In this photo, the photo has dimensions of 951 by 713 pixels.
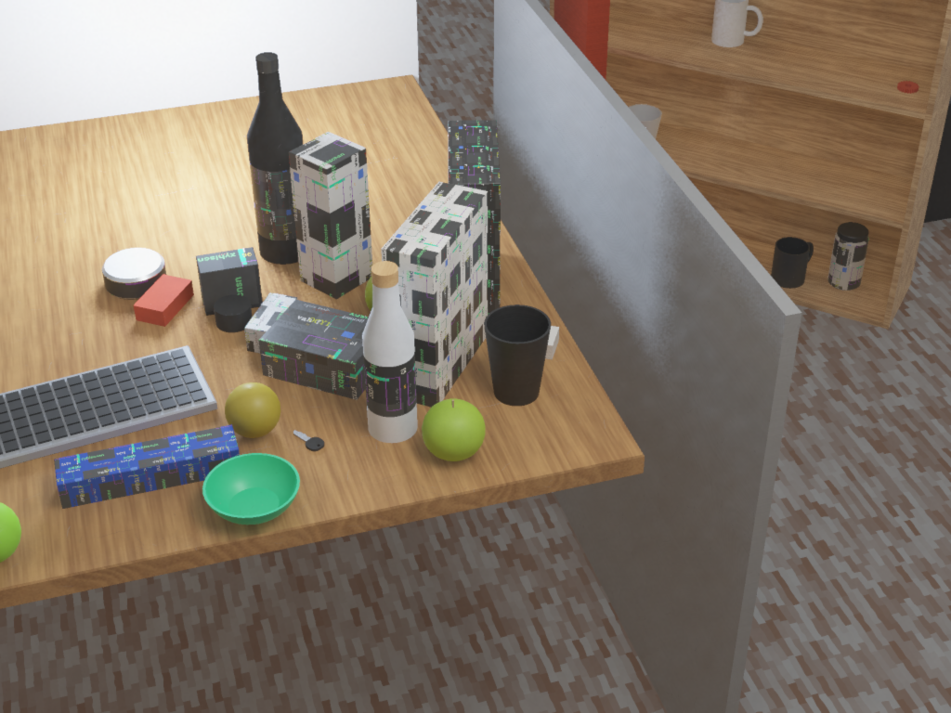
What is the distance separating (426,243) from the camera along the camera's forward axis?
5.480ft

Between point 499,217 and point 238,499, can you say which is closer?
point 238,499

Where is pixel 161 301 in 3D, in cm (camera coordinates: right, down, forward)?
(-42.1, -7.4, 192.3)

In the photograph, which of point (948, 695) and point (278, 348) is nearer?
point (278, 348)

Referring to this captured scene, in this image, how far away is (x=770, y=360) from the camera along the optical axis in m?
1.686

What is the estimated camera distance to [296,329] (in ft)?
5.951

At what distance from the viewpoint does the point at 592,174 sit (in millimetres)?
2172

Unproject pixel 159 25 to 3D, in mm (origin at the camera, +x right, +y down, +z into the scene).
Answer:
(-515, -539, 2339)

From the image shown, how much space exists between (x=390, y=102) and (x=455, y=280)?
79.4 centimetres

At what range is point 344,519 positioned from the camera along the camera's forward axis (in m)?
1.621

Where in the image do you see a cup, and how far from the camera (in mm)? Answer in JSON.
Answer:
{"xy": [516, 359], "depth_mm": 1724}

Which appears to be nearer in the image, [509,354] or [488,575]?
[509,354]

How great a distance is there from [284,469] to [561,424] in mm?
342

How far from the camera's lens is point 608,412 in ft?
5.800

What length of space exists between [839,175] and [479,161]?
4.985 ft

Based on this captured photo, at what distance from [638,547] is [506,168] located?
2.492ft

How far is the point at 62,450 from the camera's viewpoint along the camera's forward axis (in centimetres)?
171.1

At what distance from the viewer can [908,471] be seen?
9.035 ft
